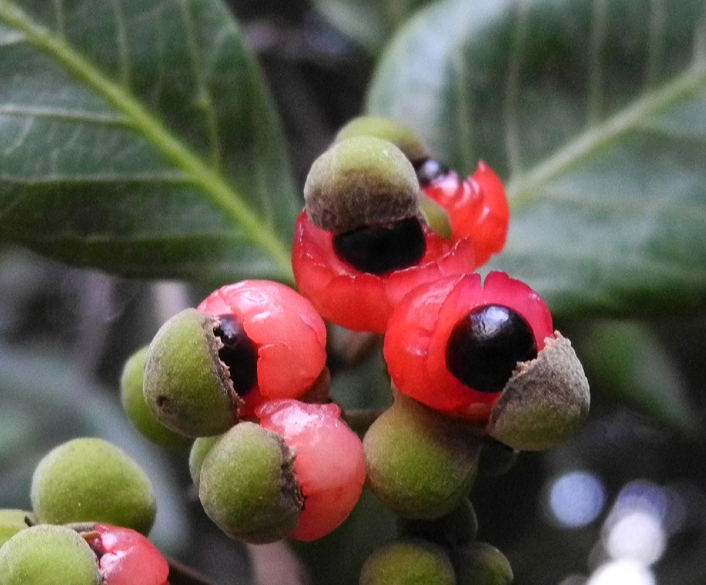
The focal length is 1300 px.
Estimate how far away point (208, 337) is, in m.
0.087
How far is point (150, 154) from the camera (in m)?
0.125
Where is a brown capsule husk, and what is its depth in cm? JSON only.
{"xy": [542, 399], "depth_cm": 8.6}
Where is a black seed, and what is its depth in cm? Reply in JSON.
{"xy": [489, 347], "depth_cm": 8.6}
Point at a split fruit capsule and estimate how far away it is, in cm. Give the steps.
Location: (488, 360)
Edges: (398, 306), (585, 418)
Size in the image = √((585 - 398)² + (418 - 306)²) = 218 px
Actual size ≈ 1.5 cm
Distance from the camera = focal length · actual size / size in the image = 1300 · 1.5 / 218 = 8.9 cm
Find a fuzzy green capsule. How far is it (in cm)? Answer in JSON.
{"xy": [419, 459], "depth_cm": 8.9}
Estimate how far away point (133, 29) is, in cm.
12.5
